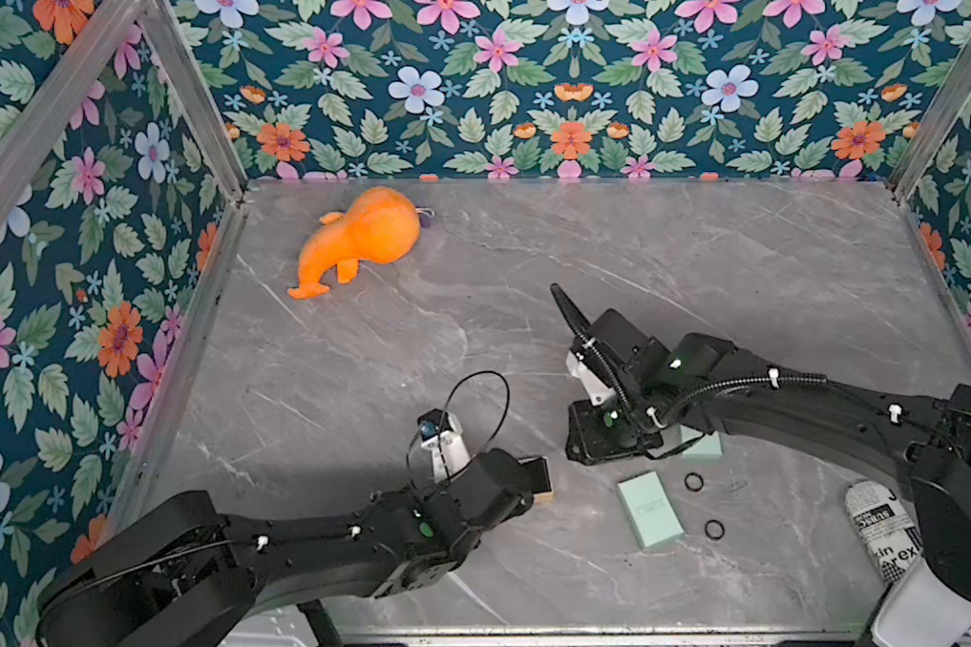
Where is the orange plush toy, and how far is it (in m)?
(382, 225), 1.083 m
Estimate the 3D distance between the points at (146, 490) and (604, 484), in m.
0.595
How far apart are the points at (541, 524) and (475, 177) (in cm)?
62.2
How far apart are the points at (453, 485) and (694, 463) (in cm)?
37.2
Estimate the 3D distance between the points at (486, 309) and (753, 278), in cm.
42.4
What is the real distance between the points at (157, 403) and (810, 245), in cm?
104.0
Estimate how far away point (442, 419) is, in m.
0.796
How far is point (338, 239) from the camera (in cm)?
107.2
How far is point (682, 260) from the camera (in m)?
1.129
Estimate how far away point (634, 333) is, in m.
0.690
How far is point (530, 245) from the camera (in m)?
1.144
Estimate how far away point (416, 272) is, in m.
1.110
